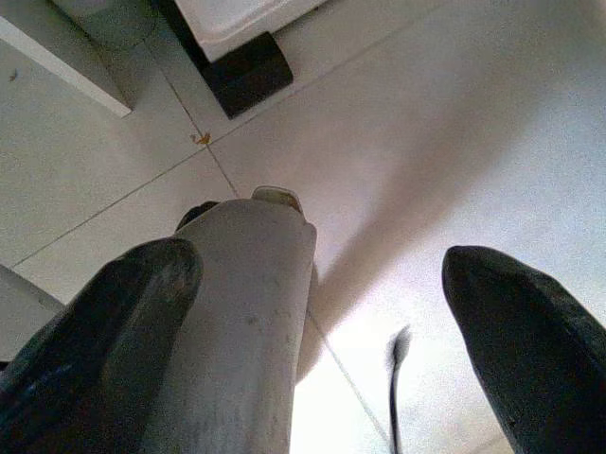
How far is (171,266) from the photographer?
3.34 inches

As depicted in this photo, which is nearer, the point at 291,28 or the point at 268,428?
the point at 268,428

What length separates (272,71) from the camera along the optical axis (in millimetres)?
527

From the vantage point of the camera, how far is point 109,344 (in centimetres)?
6.2

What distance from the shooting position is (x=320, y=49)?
539mm

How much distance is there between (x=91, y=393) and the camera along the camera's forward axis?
0.057 m

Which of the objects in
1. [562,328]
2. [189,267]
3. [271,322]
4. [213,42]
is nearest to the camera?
[562,328]

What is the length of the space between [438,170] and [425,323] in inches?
8.46

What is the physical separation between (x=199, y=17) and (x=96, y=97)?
6.77 inches

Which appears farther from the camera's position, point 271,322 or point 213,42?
point 213,42

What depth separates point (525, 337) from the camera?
7.1 centimetres

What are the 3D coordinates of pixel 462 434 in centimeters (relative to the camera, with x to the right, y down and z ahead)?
(22.3, 29.7, 53.3)

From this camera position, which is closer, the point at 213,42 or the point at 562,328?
the point at 562,328

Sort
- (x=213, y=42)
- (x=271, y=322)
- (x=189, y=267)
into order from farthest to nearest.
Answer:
1. (x=213, y=42)
2. (x=271, y=322)
3. (x=189, y=267)

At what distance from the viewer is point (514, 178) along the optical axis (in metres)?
0.534

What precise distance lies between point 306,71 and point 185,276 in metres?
0.503

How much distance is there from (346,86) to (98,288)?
0.521m

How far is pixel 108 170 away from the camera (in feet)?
1.815

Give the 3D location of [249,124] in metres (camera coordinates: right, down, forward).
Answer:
(-0.076, -0.140, 0.544)

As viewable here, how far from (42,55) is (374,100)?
399 millimetres

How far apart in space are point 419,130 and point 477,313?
49.1 centimetres

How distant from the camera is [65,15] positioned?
479 millimetres

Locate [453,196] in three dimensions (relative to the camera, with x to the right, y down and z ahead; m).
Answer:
(0.210, -0.037, 0.537)
